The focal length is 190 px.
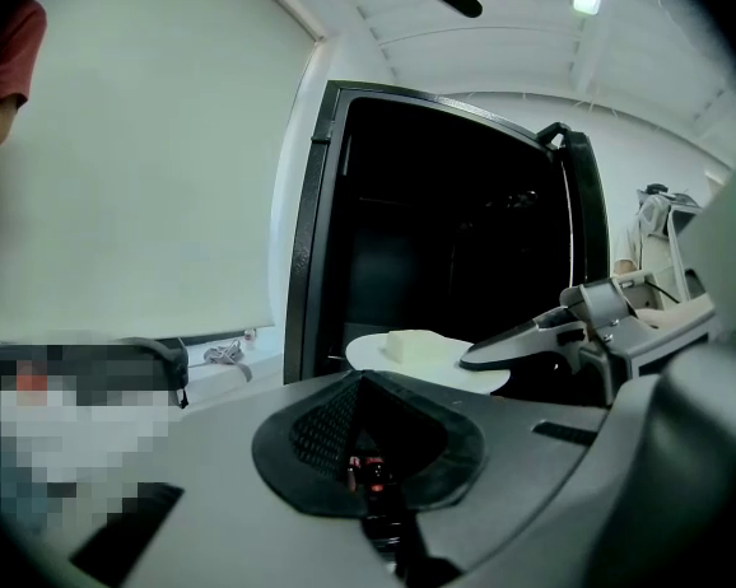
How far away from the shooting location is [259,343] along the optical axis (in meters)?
0.853

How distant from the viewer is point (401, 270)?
19.65 inches

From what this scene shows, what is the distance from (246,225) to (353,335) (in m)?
0.674

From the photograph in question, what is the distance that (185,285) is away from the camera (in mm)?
522

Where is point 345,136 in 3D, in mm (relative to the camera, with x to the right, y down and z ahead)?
(-25, -183, 183)

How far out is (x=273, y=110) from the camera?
0.685m

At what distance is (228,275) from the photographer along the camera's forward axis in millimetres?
671

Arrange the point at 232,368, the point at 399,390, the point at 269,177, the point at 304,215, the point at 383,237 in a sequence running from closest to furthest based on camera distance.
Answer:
the point at 399,390, the point at 304,215, the point at 383,237, the point at 232,368, the point at 269,177

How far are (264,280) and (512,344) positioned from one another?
3.010 ft

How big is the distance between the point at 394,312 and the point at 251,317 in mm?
643

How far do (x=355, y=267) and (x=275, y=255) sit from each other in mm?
525

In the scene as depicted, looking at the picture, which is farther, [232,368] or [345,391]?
[232,368]

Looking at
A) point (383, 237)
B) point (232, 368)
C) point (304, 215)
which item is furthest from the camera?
point (232, 368)

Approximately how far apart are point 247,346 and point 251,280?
30.4cm

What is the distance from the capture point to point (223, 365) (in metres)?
0.623

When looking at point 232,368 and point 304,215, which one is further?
point 232,368

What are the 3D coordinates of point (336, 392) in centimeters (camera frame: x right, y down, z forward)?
(-1.4, 4.7, 8.5)

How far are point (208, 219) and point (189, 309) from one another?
34.5 cm

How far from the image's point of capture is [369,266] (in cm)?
49.4

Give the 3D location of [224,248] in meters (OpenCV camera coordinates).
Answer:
(-0.571, -0.174, 0.646)

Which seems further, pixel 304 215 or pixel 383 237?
pixel 383 237

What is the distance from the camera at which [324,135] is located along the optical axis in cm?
17.0

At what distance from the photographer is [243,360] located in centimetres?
69.3
